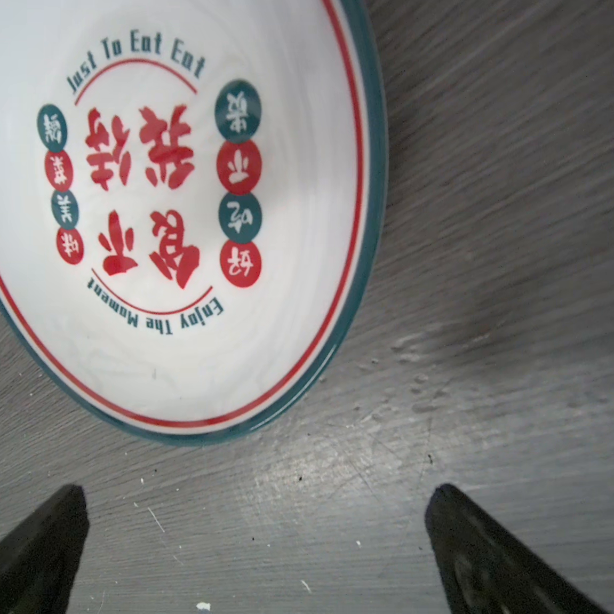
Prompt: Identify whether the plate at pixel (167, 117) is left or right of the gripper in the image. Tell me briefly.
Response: Left.

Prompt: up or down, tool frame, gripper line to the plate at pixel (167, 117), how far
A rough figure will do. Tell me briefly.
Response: Should be 3 inches up.

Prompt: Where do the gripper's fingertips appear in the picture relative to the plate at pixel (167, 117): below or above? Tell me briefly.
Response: The gripper's fingertips appear below the plate at pixel (167, 117) in the picture.

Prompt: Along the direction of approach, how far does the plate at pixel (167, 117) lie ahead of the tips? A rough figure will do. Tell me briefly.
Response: The plate at pixel (167, 117): 3 inches.

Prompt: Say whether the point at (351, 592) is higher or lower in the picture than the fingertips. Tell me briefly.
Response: The point at (351, 592) is lower in the picture.

